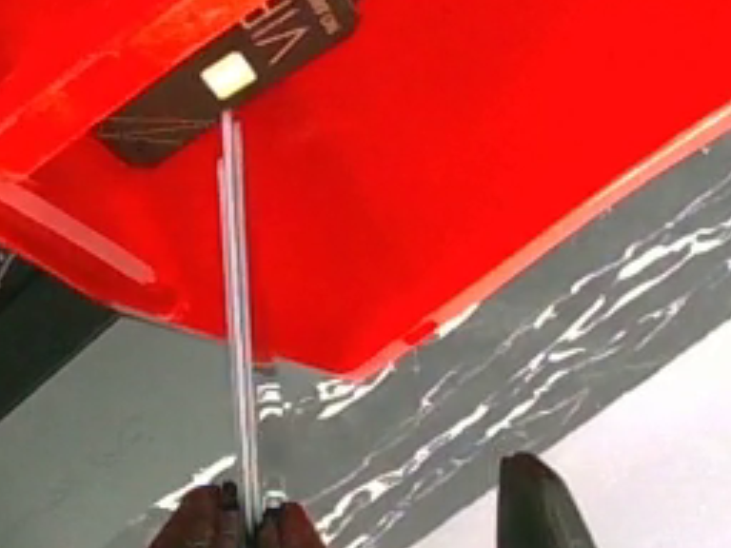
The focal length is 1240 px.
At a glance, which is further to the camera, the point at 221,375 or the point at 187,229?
the point at 221,375

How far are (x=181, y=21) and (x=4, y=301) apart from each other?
185 mm

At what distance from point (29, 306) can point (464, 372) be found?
238mm

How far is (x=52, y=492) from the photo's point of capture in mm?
347

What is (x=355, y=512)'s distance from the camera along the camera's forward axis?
0.587 meters

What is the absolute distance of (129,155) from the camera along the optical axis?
250 millimetres

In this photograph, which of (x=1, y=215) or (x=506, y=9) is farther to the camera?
(x=506, y=9)

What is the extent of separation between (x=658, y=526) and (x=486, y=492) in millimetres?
91

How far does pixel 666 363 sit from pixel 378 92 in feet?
1.379

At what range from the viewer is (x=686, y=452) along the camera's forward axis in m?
0.644

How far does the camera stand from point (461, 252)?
0.234 metres

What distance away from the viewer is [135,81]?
0.458 feet

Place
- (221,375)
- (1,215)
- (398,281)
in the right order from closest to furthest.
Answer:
(1,215)
(398,281)
(221,375)

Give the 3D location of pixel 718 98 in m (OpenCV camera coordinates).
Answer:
(0.061, -0.030, 0.225)

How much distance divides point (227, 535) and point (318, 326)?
0.116 meters

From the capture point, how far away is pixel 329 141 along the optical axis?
0.249 meters

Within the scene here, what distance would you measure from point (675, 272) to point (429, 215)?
310 mm

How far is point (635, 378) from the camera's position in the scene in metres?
0.625

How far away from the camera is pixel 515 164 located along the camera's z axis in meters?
0.234

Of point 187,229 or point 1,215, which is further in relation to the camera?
point 187,229

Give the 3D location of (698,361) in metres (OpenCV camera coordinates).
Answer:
(0.168, 0.046, 0.645)

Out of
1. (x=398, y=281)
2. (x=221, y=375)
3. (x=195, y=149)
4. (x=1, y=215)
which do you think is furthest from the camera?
(x=221, y=375)

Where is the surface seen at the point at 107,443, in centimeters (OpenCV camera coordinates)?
(-7.3, 4.8, 33.9)
